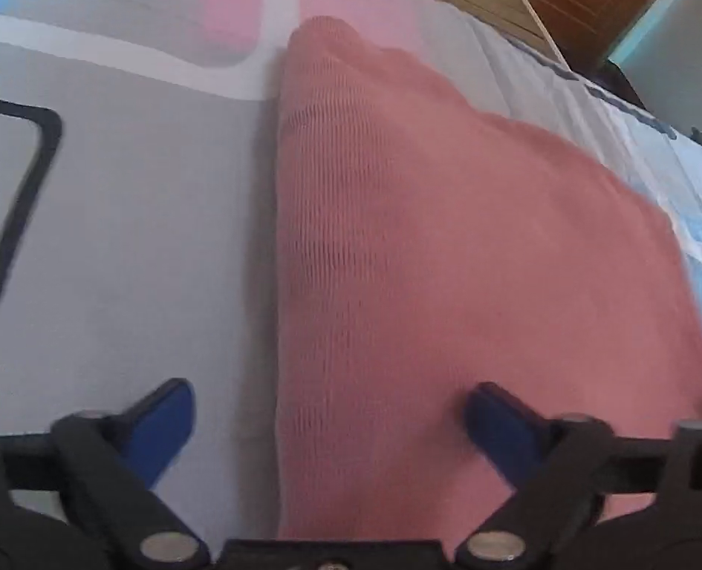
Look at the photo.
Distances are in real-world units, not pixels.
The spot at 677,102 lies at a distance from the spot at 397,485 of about 125.5 inches.
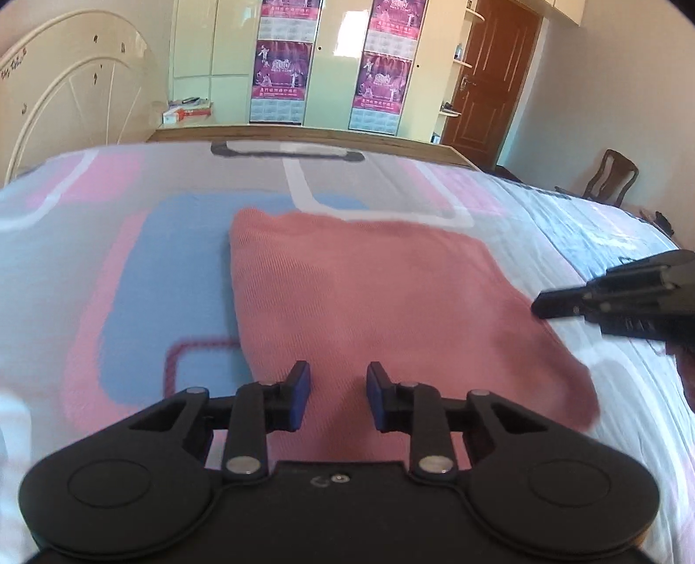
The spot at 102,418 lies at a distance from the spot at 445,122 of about 130.8 inches.
